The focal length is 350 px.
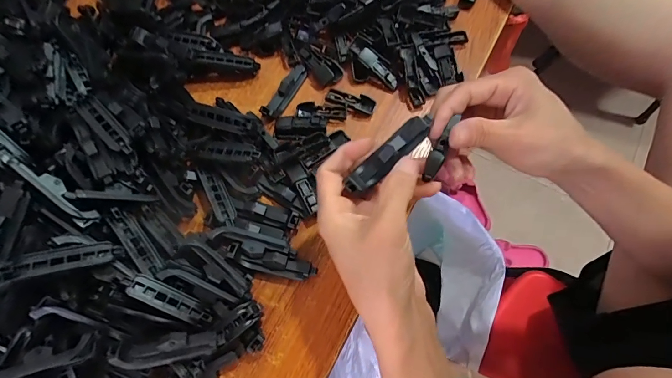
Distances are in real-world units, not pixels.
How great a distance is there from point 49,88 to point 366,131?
30.3 cm

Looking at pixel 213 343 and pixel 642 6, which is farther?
pixel 642 6

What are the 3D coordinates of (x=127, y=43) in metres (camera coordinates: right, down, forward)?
(-0.214, -0.150, 0.358)

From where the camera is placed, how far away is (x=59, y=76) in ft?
1.089

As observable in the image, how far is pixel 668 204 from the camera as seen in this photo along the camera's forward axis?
0.267m

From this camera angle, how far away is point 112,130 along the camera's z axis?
0.296 m

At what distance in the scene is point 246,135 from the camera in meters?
0.325

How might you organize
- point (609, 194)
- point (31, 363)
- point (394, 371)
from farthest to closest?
point (609, 194) > point (31, 363) > point (394, 371)

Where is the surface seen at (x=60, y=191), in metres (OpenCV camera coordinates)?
(-0.213, 0.002, 0.269)

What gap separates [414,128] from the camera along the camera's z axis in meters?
0.242

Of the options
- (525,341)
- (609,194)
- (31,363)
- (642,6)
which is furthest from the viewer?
(525,341)

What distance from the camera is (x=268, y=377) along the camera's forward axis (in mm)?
274

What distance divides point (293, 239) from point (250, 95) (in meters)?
0.161

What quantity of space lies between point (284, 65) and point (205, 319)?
26.2cm

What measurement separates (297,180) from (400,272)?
5.65 inches

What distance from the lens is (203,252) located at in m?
0.289

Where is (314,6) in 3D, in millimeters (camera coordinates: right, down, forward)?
(-24, -200, 380)

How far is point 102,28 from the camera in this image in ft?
1.201

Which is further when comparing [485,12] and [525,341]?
[525,341]

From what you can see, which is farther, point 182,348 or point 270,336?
point 270,336

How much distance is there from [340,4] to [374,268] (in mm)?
289

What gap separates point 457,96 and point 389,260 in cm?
12.5

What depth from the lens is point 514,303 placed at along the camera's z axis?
0.470m
